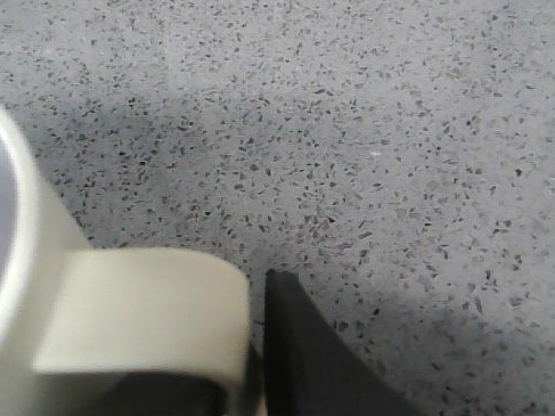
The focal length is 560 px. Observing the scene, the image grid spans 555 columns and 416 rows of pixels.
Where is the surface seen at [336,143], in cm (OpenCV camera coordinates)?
(2.1, -2.3, 20.3)

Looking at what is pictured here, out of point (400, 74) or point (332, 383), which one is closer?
point (332, 383)

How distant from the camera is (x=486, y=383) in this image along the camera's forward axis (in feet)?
0.54

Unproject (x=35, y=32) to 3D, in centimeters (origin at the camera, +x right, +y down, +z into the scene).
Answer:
(-10.3, -7.5, 23.3)

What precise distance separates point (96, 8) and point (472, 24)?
0.16 m

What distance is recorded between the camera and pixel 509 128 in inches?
7.97

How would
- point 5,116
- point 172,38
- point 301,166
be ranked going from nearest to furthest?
1. point 5,116
2. point 301,166
3. point 172,38

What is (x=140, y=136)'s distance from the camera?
20.8 cm

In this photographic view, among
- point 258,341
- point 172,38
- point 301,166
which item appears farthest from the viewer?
point 172,38

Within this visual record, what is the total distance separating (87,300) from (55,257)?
1.0 centimetres

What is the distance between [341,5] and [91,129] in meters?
0.11

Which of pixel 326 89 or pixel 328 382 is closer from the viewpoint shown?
pixel 328 382

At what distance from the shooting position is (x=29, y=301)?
84 millimetres

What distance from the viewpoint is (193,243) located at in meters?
0.19

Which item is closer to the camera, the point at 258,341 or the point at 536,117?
the point at 258,341

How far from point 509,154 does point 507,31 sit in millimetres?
57

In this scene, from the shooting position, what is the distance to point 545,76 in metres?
0.21

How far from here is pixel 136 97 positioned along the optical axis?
0.22m

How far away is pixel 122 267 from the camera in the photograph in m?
0.09

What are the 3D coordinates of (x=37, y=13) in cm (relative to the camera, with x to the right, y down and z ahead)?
(-10.5, -8.5, 23.7)

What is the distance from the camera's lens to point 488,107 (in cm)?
20.7
